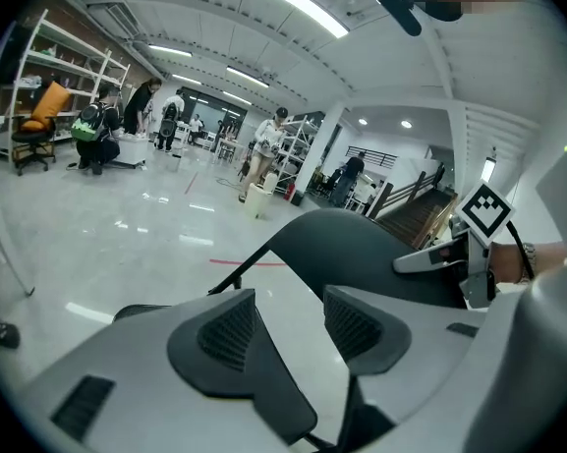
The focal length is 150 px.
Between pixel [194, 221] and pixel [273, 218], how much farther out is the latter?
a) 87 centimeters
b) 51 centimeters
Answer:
a
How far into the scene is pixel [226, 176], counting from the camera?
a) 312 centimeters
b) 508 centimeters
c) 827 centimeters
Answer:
a
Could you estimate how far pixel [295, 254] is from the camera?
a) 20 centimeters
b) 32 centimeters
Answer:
b
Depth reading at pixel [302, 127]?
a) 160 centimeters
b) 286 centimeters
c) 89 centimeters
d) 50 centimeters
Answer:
b
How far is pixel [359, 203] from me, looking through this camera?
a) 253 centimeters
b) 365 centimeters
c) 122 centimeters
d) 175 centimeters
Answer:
b
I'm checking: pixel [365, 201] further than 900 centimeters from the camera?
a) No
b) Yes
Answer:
a
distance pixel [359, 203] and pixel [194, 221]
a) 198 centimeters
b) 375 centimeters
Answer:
b
